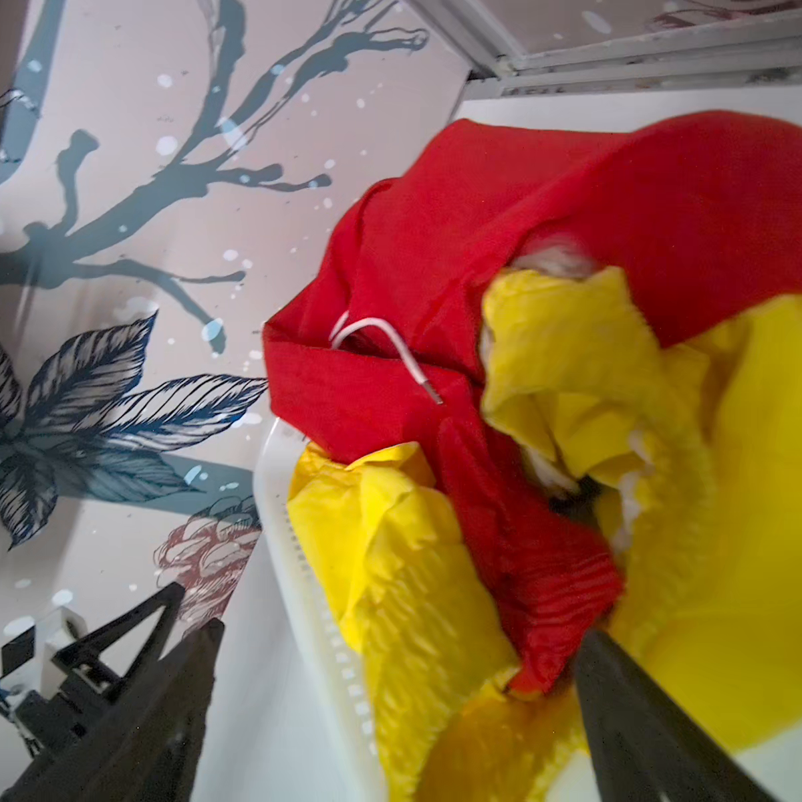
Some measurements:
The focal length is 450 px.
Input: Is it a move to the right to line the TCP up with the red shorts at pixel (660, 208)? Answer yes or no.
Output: Yes
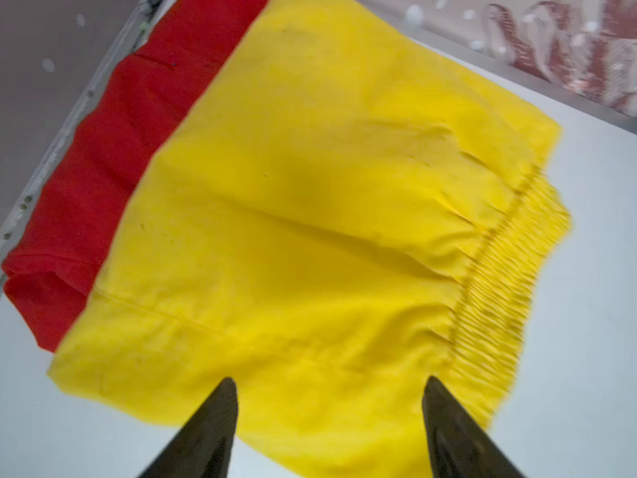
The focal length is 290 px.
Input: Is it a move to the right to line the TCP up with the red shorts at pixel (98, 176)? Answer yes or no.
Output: No
